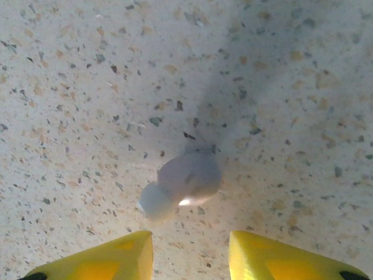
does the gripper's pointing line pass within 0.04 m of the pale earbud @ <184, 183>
yes
